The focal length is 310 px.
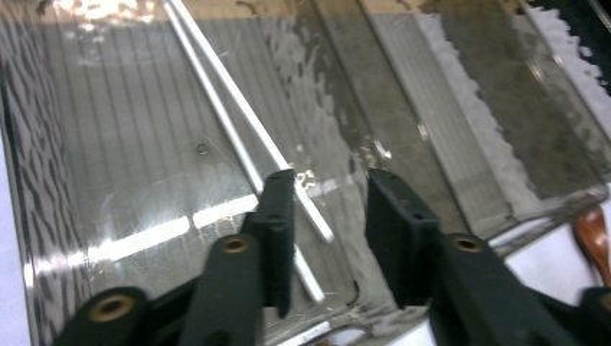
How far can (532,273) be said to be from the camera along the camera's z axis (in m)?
0.280

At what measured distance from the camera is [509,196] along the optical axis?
11.51 inches

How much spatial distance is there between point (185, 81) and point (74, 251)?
12.7 centimetres

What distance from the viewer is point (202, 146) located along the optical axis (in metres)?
0.208

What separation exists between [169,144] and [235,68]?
0.080 m

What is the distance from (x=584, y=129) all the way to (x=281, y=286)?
32.0cm

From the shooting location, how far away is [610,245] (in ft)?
1.006

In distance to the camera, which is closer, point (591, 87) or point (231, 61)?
point (231, 61)

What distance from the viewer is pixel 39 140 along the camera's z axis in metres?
0.139

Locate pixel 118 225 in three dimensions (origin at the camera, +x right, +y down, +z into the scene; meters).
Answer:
(-0.104, 0.030, 0.174)

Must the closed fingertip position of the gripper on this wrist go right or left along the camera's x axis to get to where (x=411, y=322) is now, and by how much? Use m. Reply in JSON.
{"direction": "right", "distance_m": 0.038}

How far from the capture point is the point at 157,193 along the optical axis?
0.187 meters

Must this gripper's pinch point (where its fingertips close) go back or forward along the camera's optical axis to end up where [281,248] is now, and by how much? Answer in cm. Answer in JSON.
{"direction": "back", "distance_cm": 3.7}

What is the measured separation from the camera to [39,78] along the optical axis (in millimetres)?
165

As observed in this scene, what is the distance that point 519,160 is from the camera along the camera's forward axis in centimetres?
27.8

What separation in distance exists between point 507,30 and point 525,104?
0.213ft

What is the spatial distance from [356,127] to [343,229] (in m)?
0.075

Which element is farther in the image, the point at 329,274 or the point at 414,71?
the point at 414,71

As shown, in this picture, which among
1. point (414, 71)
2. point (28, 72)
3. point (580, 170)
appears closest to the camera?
point (28, 72)

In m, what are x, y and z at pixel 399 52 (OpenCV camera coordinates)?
(0.098, -0.122, 0.315)

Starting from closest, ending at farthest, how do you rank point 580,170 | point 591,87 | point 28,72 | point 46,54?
point 28,72
point 46,54
point 580,170
point 591,87

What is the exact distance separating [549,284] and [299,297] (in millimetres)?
245

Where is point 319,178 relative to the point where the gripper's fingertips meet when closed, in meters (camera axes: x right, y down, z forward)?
(0.000, -0.003, 0.115)

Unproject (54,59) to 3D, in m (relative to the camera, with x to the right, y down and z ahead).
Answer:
(-0.157, -0.071, 0.195)

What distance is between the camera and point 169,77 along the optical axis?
21.7 centimetres

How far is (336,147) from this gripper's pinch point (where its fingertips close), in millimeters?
93

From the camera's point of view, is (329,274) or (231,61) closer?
(329,274)
